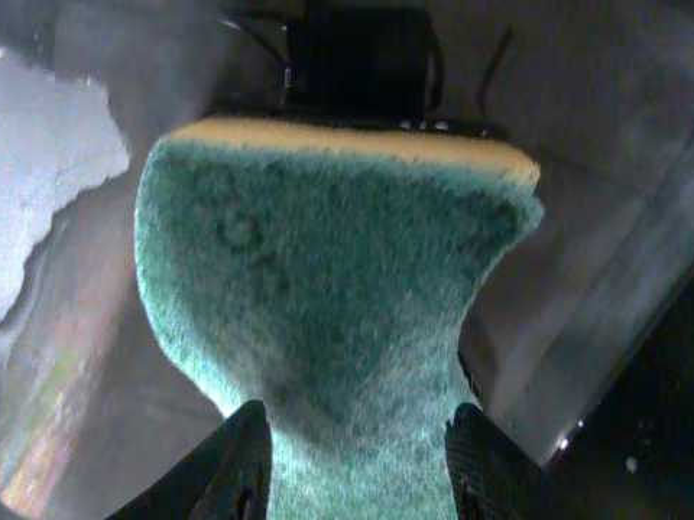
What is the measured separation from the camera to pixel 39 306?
0.394 ft

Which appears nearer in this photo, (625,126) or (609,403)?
(625,126)

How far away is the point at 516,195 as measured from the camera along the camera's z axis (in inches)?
2.91

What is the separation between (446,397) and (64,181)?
0.318 ft

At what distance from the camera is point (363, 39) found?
9.5 centimetres

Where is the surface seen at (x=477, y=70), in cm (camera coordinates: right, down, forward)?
(2.7, -4.0, 9.7)

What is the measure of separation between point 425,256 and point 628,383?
0.084 m

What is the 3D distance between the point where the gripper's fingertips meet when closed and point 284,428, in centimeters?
1.4

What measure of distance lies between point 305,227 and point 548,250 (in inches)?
2.60

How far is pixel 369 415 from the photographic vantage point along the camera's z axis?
0.093 metres

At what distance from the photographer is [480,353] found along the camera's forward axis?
0.409 ft

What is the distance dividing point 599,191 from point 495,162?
48mm

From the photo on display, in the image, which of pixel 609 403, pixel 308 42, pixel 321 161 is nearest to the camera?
pixel 321 161

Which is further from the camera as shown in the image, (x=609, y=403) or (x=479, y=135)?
(x=609, y=403)

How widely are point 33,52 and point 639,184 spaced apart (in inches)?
5.29

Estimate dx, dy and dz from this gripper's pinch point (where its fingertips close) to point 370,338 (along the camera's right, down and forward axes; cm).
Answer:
(0.3, -2.0, -1.0)

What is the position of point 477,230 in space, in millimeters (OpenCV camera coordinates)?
(21, -5, 76)

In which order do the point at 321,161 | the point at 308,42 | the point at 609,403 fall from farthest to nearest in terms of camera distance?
the point at 609,403, the point at 308,42, the point at 321,161

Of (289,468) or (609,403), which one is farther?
(609,403)

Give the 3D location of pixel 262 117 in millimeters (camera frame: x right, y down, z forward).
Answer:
(-17, -29, 96)

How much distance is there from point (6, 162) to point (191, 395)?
0.072 meters

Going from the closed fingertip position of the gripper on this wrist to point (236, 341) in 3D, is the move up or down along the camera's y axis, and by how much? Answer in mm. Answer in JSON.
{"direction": "up", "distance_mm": 19}

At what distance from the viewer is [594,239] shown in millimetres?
111

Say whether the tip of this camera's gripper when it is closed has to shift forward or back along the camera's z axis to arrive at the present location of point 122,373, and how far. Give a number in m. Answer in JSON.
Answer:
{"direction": "forward", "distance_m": 0.033}

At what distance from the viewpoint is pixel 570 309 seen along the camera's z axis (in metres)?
0.119

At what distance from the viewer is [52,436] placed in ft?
0.451

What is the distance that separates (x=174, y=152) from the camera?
0.250 feet
